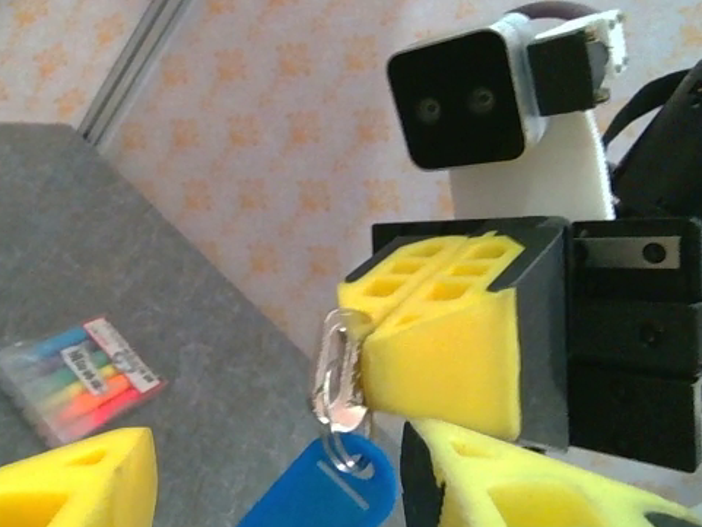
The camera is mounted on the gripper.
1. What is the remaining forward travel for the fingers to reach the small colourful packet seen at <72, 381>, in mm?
305 mm forward.
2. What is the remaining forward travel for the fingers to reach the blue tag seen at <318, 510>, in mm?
7 mm forward.
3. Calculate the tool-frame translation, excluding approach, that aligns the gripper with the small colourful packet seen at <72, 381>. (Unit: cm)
Go 17.5 cm to the left and 24.4 cm down.
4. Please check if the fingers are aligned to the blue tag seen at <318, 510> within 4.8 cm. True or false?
True
